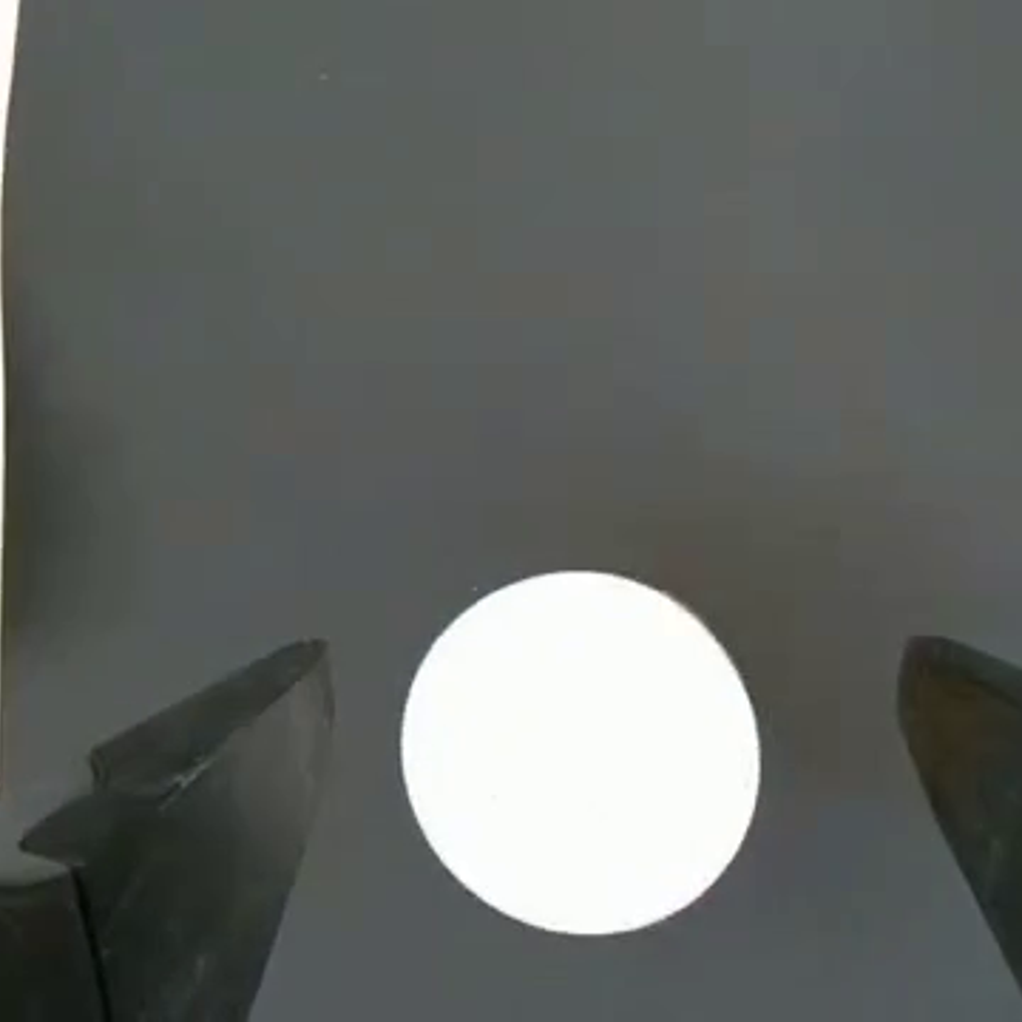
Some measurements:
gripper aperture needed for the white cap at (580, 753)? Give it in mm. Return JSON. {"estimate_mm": 46}
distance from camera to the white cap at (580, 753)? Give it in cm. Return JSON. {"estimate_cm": 11.8}
